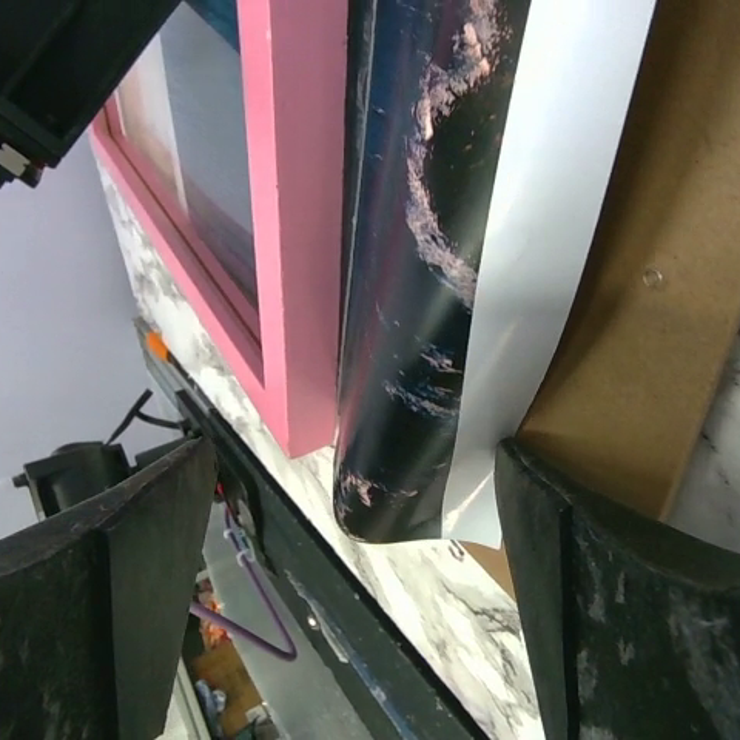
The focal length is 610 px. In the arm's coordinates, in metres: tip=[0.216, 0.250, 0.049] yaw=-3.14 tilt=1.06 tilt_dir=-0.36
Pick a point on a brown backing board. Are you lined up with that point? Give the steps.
Brown backing board: pixel (736, 77)
Going straight down, the gripper lands at: (365, 448)
Gap right in the picture ≈ 0.052 m
Gap up in the picture ≈ 0.085 m
Picture right, in the arm's axes = (cos(yaw), sin(yaw)) = (cos(-3.14), sin(-3.14)) = (-1.000, -0.002)
Picture up, in the arm's axes = (-sin(yaw), cos(yaw)) = (0.002, -1.000)
Move = gap right · picture right + gap up · picture up = 0.052 · (-1.000, -0.002) + 0.085 · (0.002, -1.000) = (-0.052, -0.085) m
New position = tip + move = (0.216, 0.250) + (-0.052, -0.085) = (0.164, 0.165) m
Length of the move = √((-0.052)² + (-0.085)²) = 0.100 m
Lined up (within 0.02 m)? 0.100 ≥ 0.02, so no
